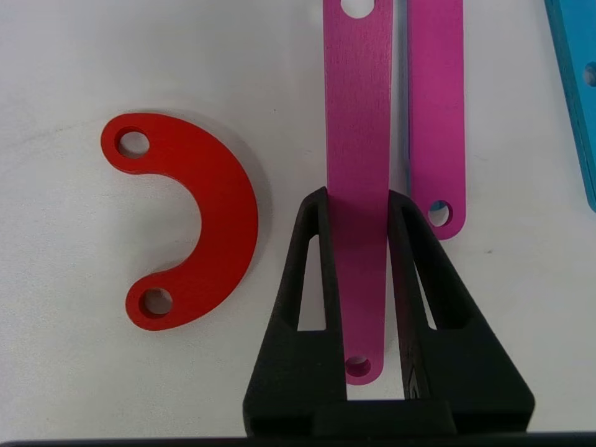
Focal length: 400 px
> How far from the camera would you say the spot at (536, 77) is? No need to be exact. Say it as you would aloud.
fifteen centimetres
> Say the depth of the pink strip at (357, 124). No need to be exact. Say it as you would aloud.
eleven centimetres
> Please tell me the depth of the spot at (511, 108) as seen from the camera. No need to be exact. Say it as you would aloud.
fifteen centimetres
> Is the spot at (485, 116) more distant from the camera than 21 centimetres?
no
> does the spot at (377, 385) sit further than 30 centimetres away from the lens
no
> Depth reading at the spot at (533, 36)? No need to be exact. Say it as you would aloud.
fifteen centimetres
